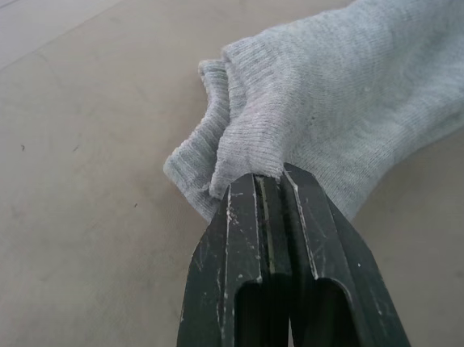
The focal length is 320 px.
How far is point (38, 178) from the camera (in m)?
0.122
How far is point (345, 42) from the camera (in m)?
0.121
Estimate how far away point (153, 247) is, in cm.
11.3
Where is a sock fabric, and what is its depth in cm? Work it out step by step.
Position in the image: (335, 94)
Edges: (305, 18), (375, 185)
Size in the image = √((375 - 305)² + (185 - 18)²) = 181 px
Real size ≈ 7.1 cm
Depth = focal length · real size / size in the image = 320 · 7.1 / 181 = 12.6 cm
